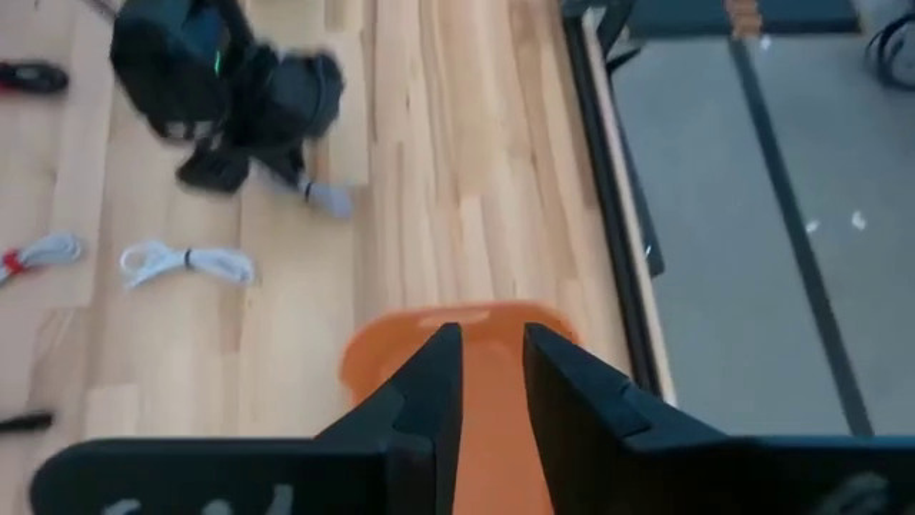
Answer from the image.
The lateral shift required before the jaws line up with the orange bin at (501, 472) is 0.035 m right.
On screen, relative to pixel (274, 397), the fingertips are higher.
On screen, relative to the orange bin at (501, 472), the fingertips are higher.
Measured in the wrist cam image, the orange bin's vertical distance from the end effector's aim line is 0.287 m down.
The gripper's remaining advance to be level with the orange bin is 0.246 m.
